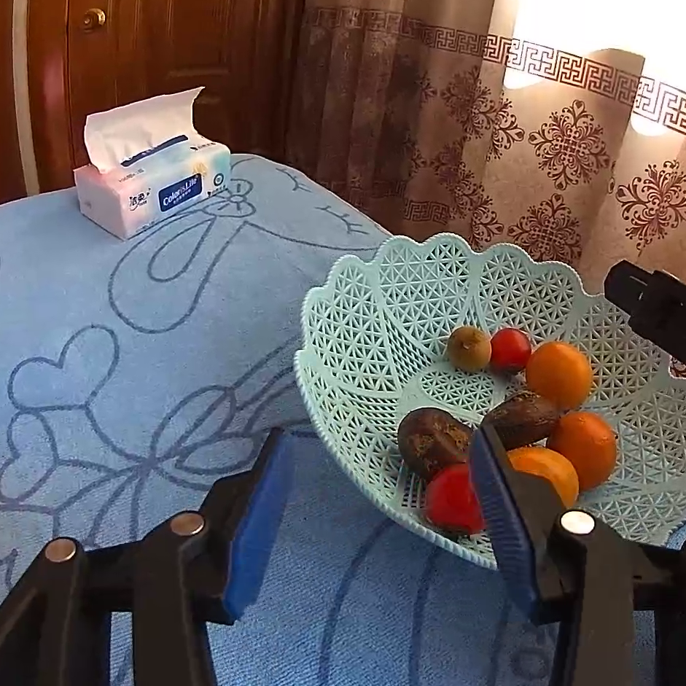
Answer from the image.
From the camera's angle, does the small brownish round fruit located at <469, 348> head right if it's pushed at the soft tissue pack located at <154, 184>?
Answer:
no
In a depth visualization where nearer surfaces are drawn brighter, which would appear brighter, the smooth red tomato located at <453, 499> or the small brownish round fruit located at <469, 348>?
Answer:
the smooth red tomato
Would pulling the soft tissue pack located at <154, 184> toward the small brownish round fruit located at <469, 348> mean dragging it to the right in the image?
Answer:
yes
